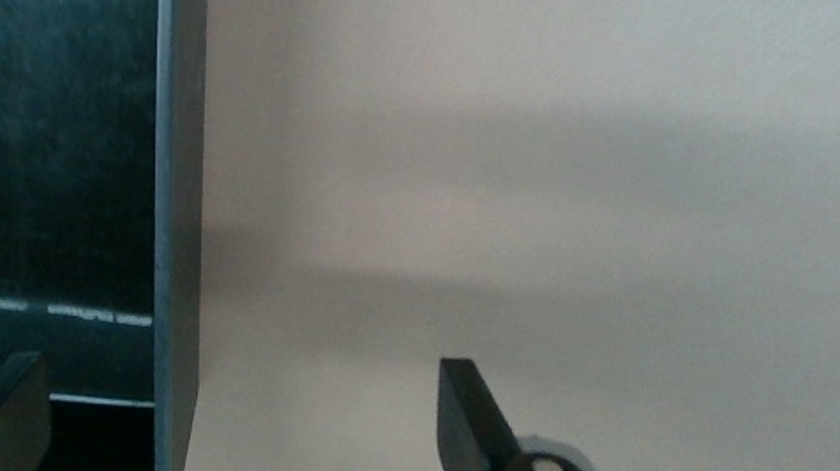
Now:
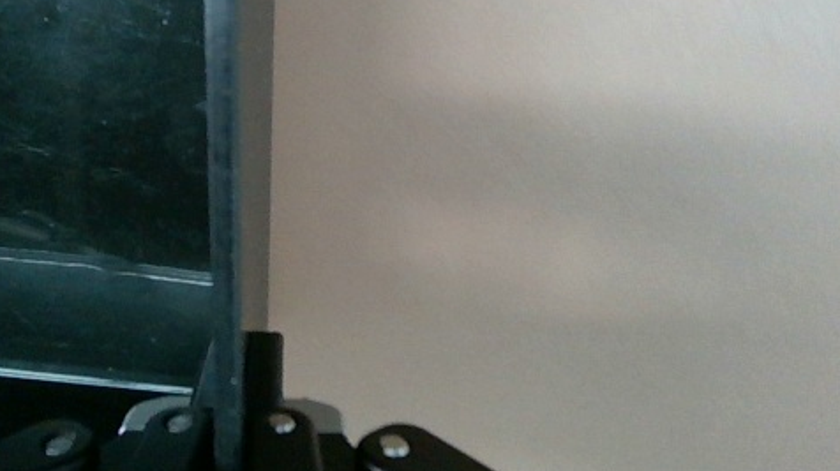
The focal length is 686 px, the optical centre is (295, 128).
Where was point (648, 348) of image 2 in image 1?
[473, 319]
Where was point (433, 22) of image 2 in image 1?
[281, 80]
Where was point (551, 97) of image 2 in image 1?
[375, 131]
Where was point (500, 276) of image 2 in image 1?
[352, 269]
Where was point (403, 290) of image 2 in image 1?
[279, 284]
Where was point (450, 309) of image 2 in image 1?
[317, 297]
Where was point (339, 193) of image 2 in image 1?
[223, 212]
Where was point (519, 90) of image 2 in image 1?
[351, 128]
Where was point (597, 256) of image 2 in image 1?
[424, 250]
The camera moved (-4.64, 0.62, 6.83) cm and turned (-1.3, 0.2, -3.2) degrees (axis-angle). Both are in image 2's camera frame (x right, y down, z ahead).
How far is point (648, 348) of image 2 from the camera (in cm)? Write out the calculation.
Match in image 1: (473, 319)
Lens distortion: small
With the camera's turn undone = (473, 319) rotated by (1.3, -0.2, 3.2) degrees = (459, 312)
Disparity in x = 459 − 648 = -189 px
Pixels from centre = 459 − 295 = 164 px
Depth = (focal length × move right − pixels from centre × move ahead) / disparity = (686 × (-4.64) − 164 × 6.83) / (-189) = (-3183.04 − 1120.12) / (-189) = -4303.16 / (-189) = 22.8 cm
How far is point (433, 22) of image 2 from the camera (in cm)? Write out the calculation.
Match in image 1: (281, 80)
Lens distortion: small
With the camera's turn undone = (281, 80) rotated by (1.3, -0.2, 3.2) degrees = (282, 64)
Disparity in x = 282 − 433 = -151 px
Pixels from centre = 282 − 295 = -13 px
Depth = (focal length × move right − pixels from centre × move ahead) / disparity = (686 × (-4.64) − (-13) × 6.83) / (-151) = (-3183.04 − (-88.79)) / (-151) = -3094.25 / (-151) = 20.5 cm
